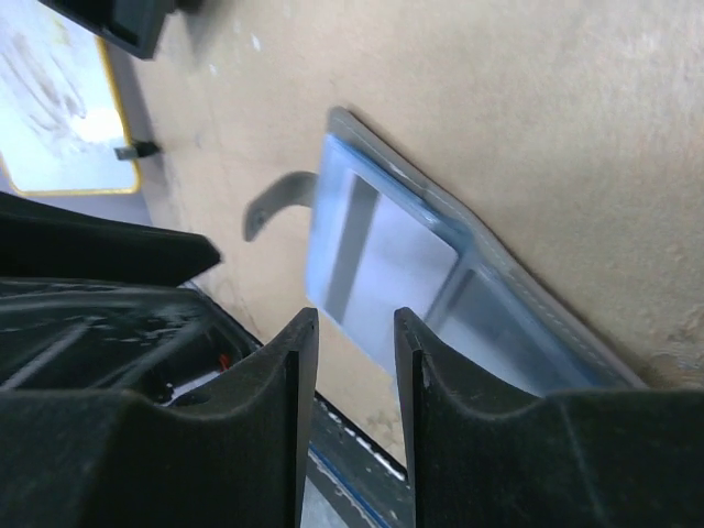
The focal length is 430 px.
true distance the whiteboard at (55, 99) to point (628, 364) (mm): 569
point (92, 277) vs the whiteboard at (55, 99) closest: point (92, 277)
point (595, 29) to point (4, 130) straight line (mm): 626
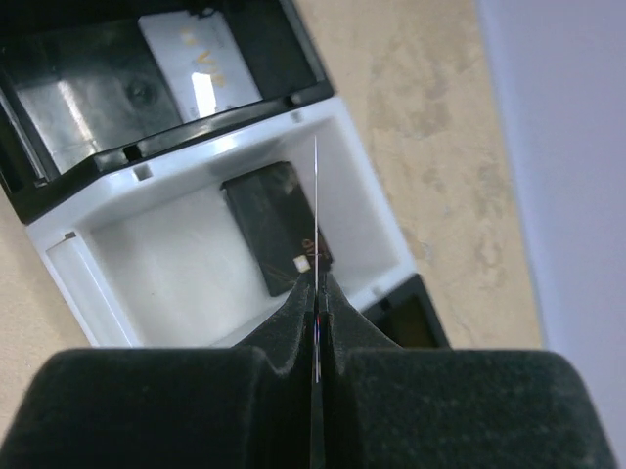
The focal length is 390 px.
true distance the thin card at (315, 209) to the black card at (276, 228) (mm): 33
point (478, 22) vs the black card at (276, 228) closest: black card at (276, 228)
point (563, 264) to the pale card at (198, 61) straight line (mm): 408
